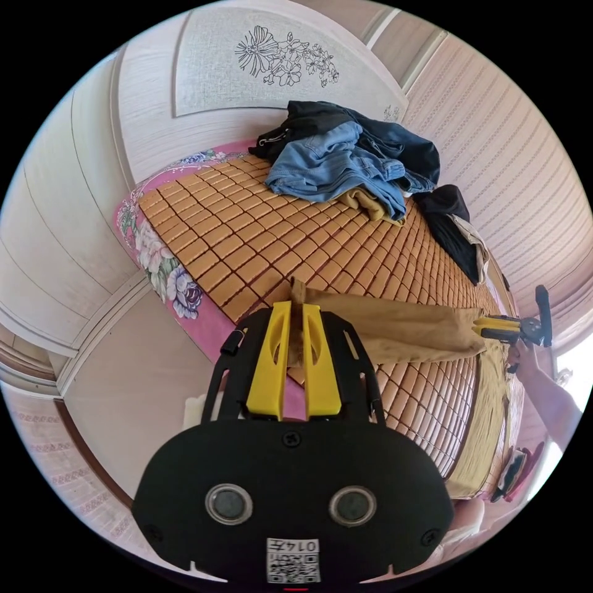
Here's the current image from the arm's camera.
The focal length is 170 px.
depth of the spot at (361, 319)

About 22.0 cm.

Of the two, the spot at (406, 188) and the spot at (328, 303), which is closest to the camera?

The spot at (328, 303).

Tell me the distance from the camera to the spot at (163, 350).

About 57.3 cm.

If you measured straight from the spot at (361, 319) to the spot at (163, 350) with a ruler, what would you get?

About 75.4 cm.

Tell me how far it is between the spot at (328, 303) and the spot at (351, 262).

About 8.8 cm.

